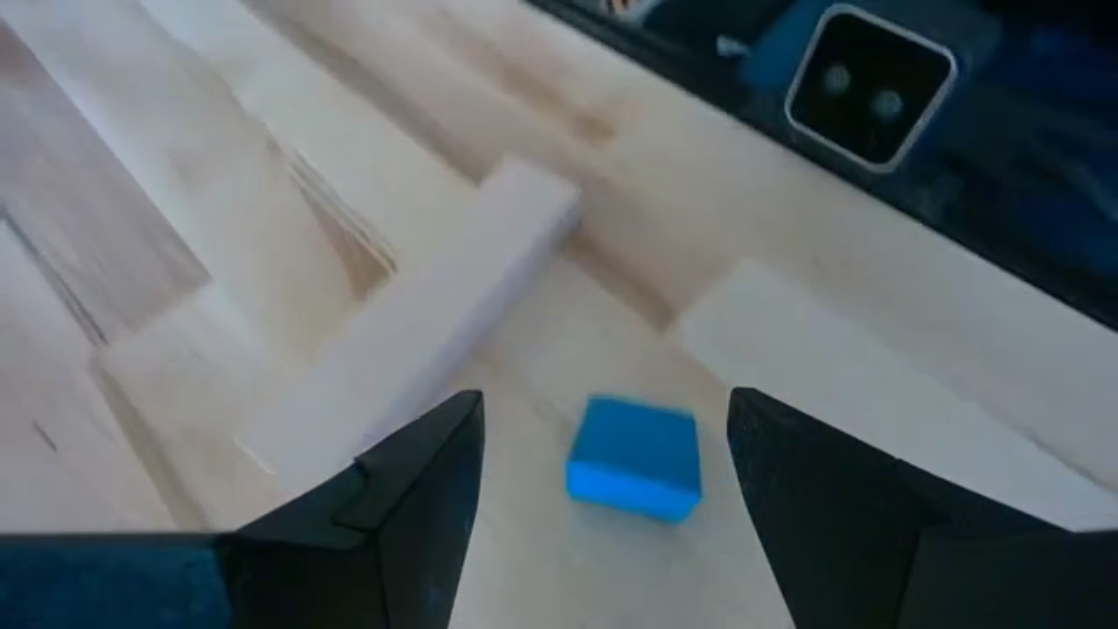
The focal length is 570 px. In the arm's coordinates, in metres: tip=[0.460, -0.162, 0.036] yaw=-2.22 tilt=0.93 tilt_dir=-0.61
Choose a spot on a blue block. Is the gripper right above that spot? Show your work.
Blue block: pixel (634, 453)
Spot straight below the gripper: (614, 461)
Gap right in the image ≈ 0.005 m
Gap up in the image ≈ 0.002 m
Image right, in the arm's axes = (cos(yaw), sin(yaw)) = (cos(-2.22), sin(-2.22)) = (-0.605, -0.797)
Image up, in the arm's axes = (-sin(yaw), cos(yaw)) = (0.797, -0.605)
Move = gap right × image right + gap up × image up = 0.005 × (-0.605, -0.797) + 0.002 × (0.797, -0.605) = (-0.001, -0.005) m
Target = tip + move = (0.460, -0.162) + (-0.001, -0.005) = (0.459, -0.167) m
Length of the move = √((-0.001)² + (-0.005)²) = 0.005 m
Lined up (within 0.02 m)? 0.005 < 0.02, so yes
